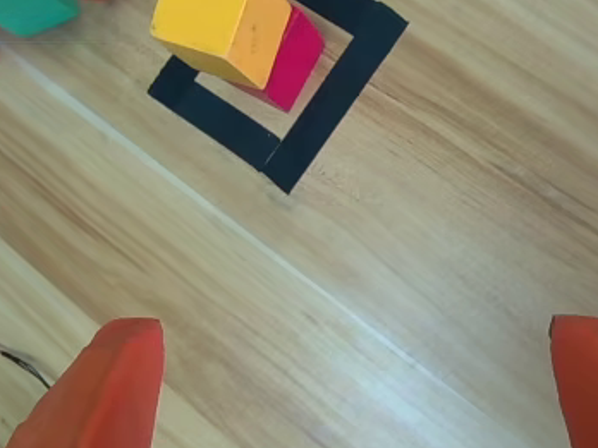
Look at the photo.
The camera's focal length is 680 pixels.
Q: Please report the distance between the lens and point 210,215. [cm] Reply in plain English.
A: From the lens, point 210,215 is about 35.8 cm away.
Q: How far is point 69,187 located from point 0,177, in cm? Reply in plain English.
A: The distance of point 69,187 from point 0,177 is about 4.8 cm.
Q: How far apart, point to point, are point 210,215 and point 370,31, in cm? Reply in plain English.
A: A straight line from point 210,215 to point 370,31 would be 12.3 cm long.
Q: Work out which of point 79,227 and point 502,278 is closer to the camera. Reply in plain English.
A: Comparing point 79,227 with point 502,278, the nearer to the camera is point 502,278.
Q: I want to know how far point 370,31 is from the camera. [cm] Reply in plain English.
A: Relative to the camera, point 370,31 sits at a depth of 34.3 cm.
Q: Is the separation between point 0,177 and the camera under 99 cm? Reply YES or NO.
A: YES
Q: farther from camera: point 69,187 than point 277,332? Reply YES or NO.
A: YES
